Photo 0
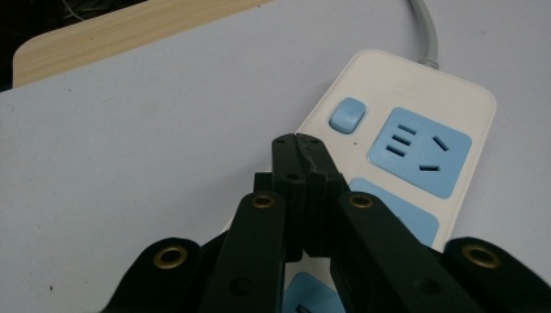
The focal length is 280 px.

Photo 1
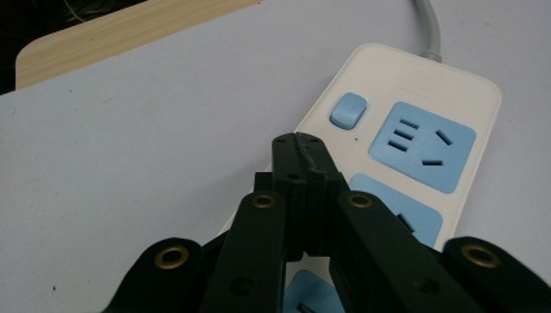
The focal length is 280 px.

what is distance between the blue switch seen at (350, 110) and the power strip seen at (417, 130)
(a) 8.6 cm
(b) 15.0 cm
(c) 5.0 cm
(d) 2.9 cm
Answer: d
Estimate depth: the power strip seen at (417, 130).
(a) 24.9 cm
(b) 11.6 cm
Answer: b
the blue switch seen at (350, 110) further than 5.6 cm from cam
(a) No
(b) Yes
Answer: b
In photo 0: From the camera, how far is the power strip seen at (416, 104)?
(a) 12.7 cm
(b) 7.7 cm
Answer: a
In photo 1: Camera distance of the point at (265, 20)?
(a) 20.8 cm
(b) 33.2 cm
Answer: a
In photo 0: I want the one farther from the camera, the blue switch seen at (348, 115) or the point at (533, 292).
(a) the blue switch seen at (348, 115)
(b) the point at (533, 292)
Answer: a
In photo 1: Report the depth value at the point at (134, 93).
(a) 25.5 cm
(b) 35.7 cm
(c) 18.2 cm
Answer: c
